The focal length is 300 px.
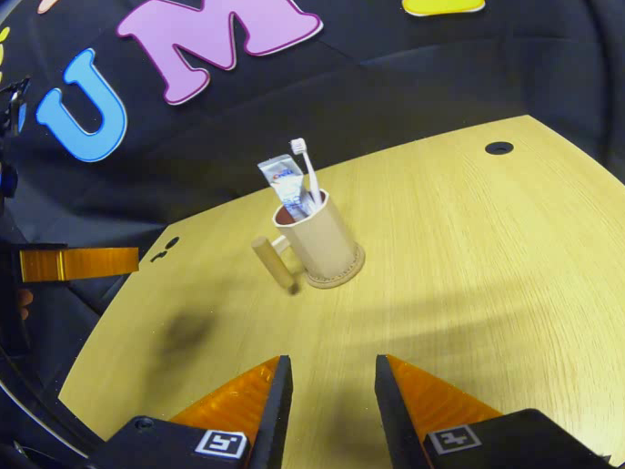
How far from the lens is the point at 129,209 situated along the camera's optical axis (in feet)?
2.50

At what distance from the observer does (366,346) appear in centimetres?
26.7

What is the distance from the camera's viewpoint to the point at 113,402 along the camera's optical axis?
1.205 feet

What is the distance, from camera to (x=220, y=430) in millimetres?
77

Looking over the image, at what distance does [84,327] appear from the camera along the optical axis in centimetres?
89.7

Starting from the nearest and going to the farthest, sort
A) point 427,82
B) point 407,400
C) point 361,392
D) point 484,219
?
point 407,400 < point 361,392 < point 484,219 < point 427,82

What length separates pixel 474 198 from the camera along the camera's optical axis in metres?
0.35

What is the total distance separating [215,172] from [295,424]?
621 mm

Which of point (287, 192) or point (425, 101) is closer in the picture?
point (287, 192)

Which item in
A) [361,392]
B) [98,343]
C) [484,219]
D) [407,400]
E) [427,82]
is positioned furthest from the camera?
[98,343]

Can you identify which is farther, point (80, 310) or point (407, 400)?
point (80, 310)

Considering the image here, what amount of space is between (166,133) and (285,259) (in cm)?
44.4

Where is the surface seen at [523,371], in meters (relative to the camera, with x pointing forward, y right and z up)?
(0.166, 0.171, -0.127)

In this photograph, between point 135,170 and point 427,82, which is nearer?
point 427,82

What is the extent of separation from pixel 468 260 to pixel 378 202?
198 mm

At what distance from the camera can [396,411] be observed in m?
0.09

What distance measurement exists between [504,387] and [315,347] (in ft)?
0.65

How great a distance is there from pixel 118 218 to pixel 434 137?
3.084 feet

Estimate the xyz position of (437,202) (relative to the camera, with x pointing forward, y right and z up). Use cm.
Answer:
(38.3, 17.5, 5.1)

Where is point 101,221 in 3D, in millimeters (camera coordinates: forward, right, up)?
(808, -722, 48)

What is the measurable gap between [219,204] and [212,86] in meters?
0.37

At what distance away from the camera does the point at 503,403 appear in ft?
0.51

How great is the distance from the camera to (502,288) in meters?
0.24
